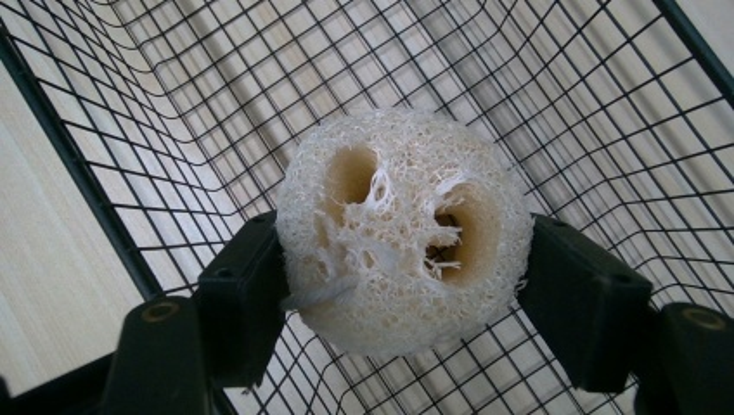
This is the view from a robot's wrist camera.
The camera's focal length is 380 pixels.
The distance between the lens and the spot at pixel <123, 227> is 92 millimetres.
The spot at pixel <210, 75> is at a depth of 175 millimetres.
The depth at the spot at pixel <355, 90> is 171 millimetres.
The spot at pixel <45, 246> and the spot at pixel <715, 317> are 235 millimetres apart.
Taking the spot at pixel <715, 317> as the reference, the spot at pixel <45, 246> is farther away by 111 millimetres.
The distance between the lens and the spot at pixel <435, 25> is 171 millimetres.
